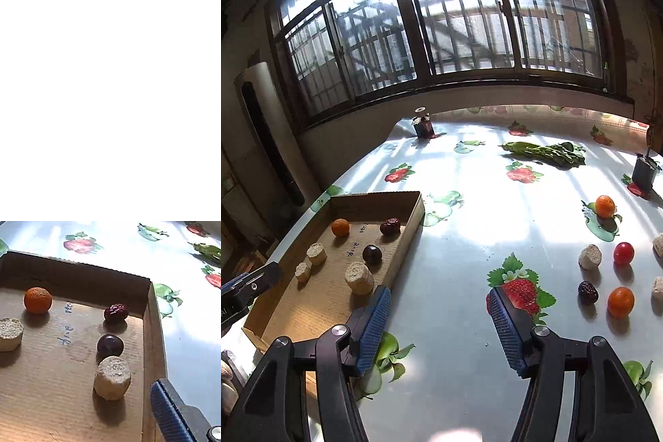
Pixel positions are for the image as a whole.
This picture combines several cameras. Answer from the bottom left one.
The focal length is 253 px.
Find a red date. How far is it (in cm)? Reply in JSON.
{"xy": [115, 312], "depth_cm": 28.7}
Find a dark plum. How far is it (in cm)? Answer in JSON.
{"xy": [110, 345], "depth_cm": 24.7}
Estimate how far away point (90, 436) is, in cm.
19.3
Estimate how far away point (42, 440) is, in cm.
18.6
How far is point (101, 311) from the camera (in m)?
0.309
